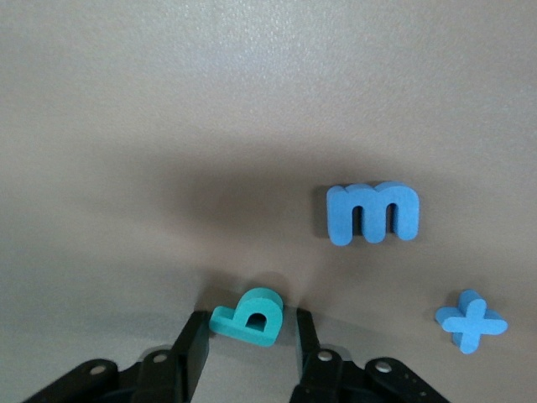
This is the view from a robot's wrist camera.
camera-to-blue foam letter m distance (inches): 5.1
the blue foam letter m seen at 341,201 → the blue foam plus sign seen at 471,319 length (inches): 3.3
